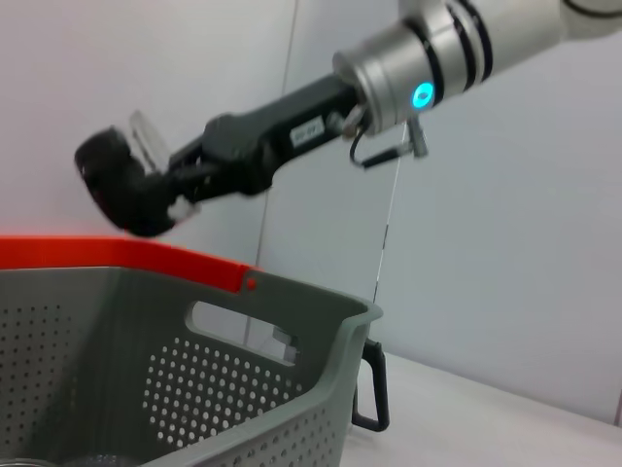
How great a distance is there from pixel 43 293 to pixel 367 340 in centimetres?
31.4

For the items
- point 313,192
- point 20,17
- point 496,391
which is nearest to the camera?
point 20,17

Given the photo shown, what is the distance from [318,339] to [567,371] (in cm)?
58.3

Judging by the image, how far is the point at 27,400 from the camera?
452 millimetres

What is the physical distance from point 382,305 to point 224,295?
1.895ft

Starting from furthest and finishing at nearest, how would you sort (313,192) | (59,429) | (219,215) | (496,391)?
(496,391), (313,192), (219,215), (59,429)

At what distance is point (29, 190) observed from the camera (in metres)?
0.434

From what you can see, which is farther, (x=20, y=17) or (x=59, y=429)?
(x=59, y=429)

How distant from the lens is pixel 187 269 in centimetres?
48.4

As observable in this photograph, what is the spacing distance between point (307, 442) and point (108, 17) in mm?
342

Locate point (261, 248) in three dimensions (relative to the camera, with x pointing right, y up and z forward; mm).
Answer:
(-48, -12, 667)

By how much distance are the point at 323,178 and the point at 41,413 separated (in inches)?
16.93

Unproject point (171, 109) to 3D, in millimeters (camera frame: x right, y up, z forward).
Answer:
(-115, 111, 516)

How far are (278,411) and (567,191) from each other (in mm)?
707

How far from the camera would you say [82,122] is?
452 mm

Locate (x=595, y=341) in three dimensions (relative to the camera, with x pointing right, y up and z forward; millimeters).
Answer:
(408, -145, 839)

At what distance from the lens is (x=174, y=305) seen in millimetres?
488

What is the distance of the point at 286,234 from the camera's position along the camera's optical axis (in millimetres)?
706

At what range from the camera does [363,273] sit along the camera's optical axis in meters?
0.951

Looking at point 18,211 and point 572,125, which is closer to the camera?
point 18,211

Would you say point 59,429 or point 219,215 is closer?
point 59,429

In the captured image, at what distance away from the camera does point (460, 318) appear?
93.6 centimetres

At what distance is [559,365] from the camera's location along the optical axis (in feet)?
2.833
